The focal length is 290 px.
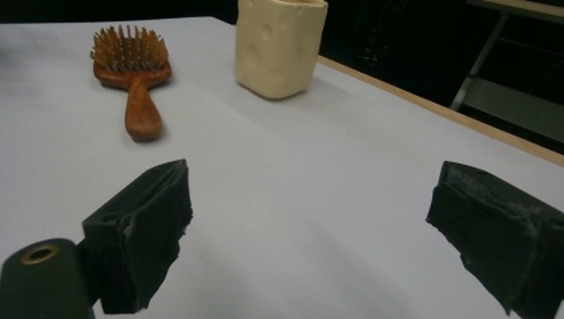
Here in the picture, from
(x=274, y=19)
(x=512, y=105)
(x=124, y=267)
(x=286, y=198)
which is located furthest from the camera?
(x=512, y=105)

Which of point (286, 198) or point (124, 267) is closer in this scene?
point (124, 267)

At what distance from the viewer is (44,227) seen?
0.567 ft

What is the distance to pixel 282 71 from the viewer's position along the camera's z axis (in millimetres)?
329

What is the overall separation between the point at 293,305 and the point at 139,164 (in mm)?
159

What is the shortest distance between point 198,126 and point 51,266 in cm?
23.8

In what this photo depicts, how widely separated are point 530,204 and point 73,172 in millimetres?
256

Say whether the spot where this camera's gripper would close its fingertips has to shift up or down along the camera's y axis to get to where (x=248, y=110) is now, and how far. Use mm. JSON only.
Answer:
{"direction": "up", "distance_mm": 61}

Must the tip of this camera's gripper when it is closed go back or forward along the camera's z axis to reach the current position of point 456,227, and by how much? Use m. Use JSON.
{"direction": "back", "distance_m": 0.035}

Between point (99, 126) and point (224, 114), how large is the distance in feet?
0.384

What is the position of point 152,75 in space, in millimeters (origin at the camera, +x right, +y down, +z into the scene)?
(-146, -95, 325)

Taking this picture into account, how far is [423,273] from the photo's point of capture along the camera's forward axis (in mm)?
186

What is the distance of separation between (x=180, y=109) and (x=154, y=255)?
0.846 feet

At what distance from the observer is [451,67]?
145.5cm

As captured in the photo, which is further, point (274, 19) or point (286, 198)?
point (274, 19)

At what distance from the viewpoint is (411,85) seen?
1575 millimetres

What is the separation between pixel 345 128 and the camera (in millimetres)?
329

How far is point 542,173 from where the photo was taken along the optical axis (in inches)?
12.24

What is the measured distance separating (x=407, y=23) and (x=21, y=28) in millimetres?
1509

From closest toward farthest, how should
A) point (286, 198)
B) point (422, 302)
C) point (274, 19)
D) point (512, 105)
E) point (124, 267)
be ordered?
point (124, 267) < point (422, 302) < point (286, 198) < point (274, 19) < point (512, 105)

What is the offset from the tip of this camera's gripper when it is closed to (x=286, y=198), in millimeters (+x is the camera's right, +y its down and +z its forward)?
(-5, 24, 111)

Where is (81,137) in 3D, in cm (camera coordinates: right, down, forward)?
(-17.1, -1.8, 24.6)

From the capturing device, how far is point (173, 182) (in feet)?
0.267

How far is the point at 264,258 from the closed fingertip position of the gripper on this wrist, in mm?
88

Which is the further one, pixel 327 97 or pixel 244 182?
pixel 327 97

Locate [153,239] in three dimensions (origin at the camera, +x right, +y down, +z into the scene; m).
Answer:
(-0.032, 0.020, 0.072)

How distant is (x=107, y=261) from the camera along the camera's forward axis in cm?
6.2
